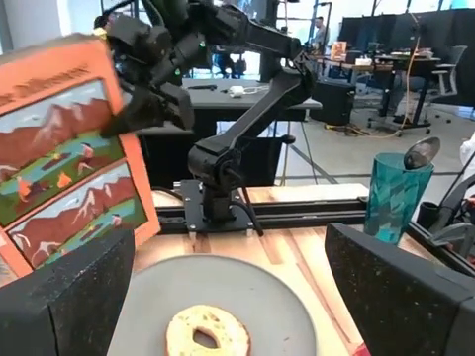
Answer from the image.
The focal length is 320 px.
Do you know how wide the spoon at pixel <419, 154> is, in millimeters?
~42 millimeters
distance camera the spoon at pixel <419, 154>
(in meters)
~0.550 meters
